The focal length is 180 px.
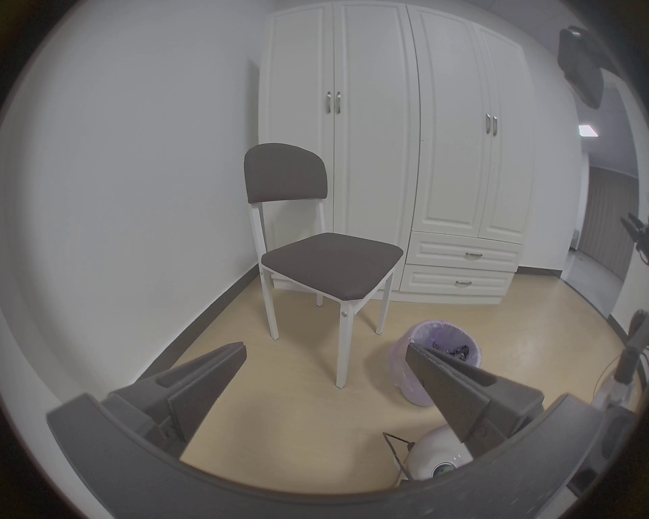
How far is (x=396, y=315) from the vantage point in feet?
2.953

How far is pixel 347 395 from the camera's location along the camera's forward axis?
0.518m

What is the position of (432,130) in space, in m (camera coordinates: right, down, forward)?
(0.498, -0.599, 0.608)

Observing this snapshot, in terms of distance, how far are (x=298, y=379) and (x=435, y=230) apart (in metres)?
0.922

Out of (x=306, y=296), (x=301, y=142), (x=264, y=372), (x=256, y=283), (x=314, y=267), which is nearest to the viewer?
(x=314, y=267)

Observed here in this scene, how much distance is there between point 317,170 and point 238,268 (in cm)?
78.5

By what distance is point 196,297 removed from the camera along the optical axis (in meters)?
0.733

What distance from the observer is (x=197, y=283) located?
741 millimetres

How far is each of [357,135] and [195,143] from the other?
2.489ft

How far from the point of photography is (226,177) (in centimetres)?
85.8

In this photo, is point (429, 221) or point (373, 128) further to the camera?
point (429, 221)

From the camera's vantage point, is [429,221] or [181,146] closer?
[181,146]

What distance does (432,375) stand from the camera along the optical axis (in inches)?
2.53

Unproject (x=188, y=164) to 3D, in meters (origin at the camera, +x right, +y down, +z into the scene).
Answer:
(-0.610, -0.434, 0.599)

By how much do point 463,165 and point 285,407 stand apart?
4.116ft

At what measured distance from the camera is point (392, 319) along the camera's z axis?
2.860 feet

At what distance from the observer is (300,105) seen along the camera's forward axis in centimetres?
66.7

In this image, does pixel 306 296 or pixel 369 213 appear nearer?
pixel 369 213

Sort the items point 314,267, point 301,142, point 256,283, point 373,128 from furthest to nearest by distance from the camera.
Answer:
point 256,283, point 301,142, point 373,128, point 314,267

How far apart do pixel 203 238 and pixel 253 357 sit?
61.5 centimetres

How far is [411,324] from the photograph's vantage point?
0.828m

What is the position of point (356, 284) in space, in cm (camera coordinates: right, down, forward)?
(7.1, 5.3, 38.5)

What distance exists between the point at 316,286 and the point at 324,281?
0.023 meters
